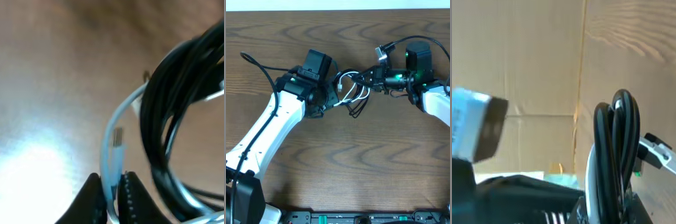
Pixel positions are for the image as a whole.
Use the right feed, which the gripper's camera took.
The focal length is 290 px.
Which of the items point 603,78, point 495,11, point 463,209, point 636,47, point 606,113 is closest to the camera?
point 606,113

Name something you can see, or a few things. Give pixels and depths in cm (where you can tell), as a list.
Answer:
- silver plug (669,157)
- white strand (591,178)
- cardboard wall (499,39): 81.1 cm

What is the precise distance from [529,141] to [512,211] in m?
0.761

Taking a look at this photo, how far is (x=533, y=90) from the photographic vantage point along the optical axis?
868mm

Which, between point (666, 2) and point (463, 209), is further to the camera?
point (666, 2)

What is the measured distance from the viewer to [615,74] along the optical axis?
1.805ft

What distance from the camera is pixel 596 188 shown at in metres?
0.075

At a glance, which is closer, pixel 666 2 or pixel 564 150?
pixel 666 2

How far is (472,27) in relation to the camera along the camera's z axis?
2.608ft

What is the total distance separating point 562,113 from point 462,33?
0.354 meters

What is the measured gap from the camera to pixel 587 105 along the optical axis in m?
0.790

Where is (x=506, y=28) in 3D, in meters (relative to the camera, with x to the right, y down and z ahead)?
(-0.154, -0.227, 0.804)

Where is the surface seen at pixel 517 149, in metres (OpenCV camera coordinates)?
(-0.143, 0.119, 0.925)

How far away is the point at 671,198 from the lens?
1.106 ft

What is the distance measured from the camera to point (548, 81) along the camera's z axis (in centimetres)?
86.5

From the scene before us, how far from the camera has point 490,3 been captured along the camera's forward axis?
78.2cm

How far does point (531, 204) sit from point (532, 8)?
715 millimetres

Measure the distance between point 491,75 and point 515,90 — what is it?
7.7 cm
